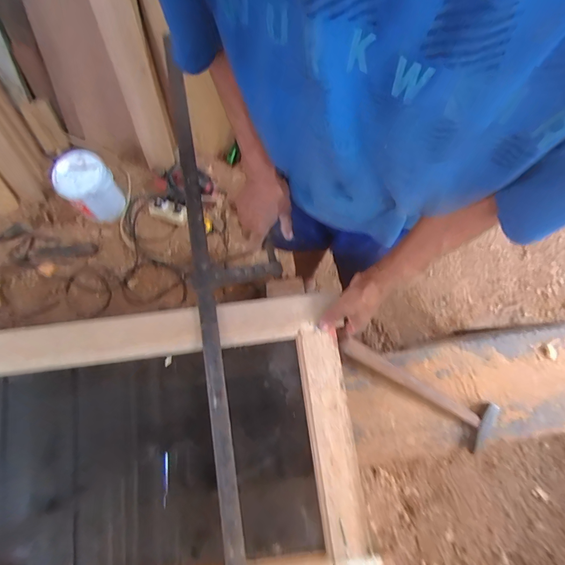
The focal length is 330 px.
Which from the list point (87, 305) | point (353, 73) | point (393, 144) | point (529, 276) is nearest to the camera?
point (353, 73)

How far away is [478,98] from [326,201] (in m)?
0.331

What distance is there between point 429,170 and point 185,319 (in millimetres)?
424

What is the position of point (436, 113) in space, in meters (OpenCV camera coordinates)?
(0.120, -0.131, 0.272)

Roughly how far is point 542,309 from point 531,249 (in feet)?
0.844

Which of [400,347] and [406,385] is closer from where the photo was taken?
[406,385]

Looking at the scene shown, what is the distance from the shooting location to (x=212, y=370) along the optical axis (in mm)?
524

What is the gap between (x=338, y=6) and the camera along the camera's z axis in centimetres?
23.0

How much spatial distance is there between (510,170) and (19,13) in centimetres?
178.3

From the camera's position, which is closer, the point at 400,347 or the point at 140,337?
the point at 140,337

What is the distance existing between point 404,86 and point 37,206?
1.429m

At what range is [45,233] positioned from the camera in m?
1.242

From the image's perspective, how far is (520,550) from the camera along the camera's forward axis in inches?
33.99

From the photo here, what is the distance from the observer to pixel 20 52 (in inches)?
48.71

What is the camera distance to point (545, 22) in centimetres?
19.8

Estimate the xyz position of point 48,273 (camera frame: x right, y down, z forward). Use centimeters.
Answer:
(-88.7, -3.0, 121.2)

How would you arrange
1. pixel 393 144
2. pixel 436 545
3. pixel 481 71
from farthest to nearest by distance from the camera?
1. pixel 436 545
2. pixel 393 144
3. pixel 481 71

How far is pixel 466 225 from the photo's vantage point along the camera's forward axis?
0.447 m

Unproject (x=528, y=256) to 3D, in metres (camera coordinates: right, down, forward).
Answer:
(1.006, -0.099, 1.410)

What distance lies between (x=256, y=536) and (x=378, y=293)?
0.425 m

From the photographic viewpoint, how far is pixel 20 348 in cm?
52.1

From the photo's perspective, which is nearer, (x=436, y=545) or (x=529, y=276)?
(x=436, y=545)

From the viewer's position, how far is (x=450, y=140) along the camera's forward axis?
0.958 ft
